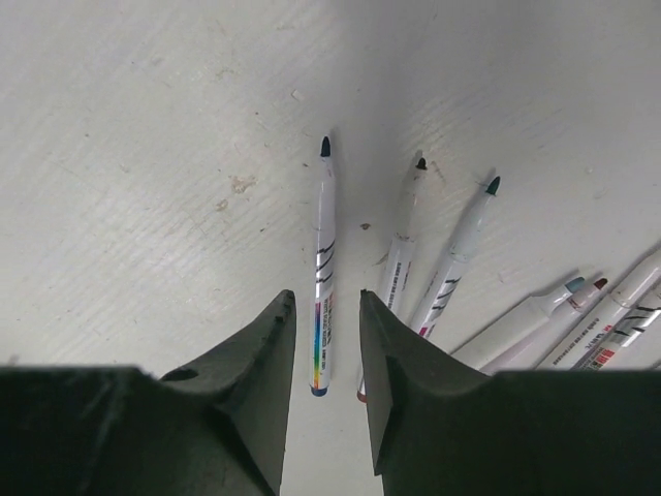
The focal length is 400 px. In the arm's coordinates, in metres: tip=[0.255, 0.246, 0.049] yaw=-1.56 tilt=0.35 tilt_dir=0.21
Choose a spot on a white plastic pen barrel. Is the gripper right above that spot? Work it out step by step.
White plastic pen barrel: pixel (531, 314)
Going straight down, the gripper lands at: (333, 259)
Error right in the picture ≈ 0.088 m
Error up in the picture ≈ -0.023 m
Picture right, in the arm's axes = (cos(yaw), sin(yaw)) = (cos(-1.56), sin(-1.56)) = (0.011, -1.000)
Picture up, in the arm's axes = (-sin(yaw), cos(yaw)) = (1.000, 0.011)
Move = error right · picture right + error up · picture up = 0.088 · (0.011, -1.000) + (-0.023) · (1.000, 0.011) = (-0.022, -0.088) m
Goal = tip + move = (0.255, 0.246) + (-0.022, -0.088) = (0.233, 0.158) m
Length of the move = √((-0.022)² + (-0.088)²) = 0.091 m
Lined up (within 0.02 m)? 0.091 ≥ 0.02, so no
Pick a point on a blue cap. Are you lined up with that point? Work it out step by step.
Blue cap: pixel (574, 284)
Going straight down, the gripper lands at: (333, 259)
Error right in the picture ≈ 0.102 m
Error up in the picture ≈ -0.006 m
Picture right, in the arm's axes = (cos(yaw), sin(yaw)) = (cos(-1.56), sin(-1.56)) = (0.011, -1.000)
Picture up, in the arm's axes = (-sin(yaw), cos(yaw)) = (1.000, 0.011)
Move = error right · picture right + error up · picture up = 0.102 · (0.011, -1.000) + (-0.006) · (1.000, 0.011) = (-0.005, -0.102) m
Goal = tip + move = (0.255, 0.246) + (-0.005, -0.102) = (0.250, 0.144) m
Length of the move = √((-0.005)² + (-0.102)²) = 0.102 m
Lined up (within 0.02 m)? 0.102 ≥ 0.02, so no
